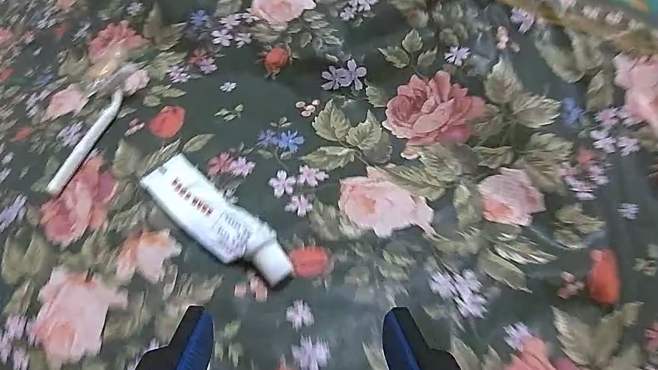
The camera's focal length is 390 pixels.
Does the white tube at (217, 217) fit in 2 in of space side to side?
yes
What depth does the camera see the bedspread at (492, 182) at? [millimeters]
roughly 182 mm
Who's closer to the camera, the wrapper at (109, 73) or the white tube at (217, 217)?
the white tube
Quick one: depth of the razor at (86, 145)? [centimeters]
roughly 22.6 cm
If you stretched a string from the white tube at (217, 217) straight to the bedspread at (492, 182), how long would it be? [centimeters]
roughly 14.2 cm
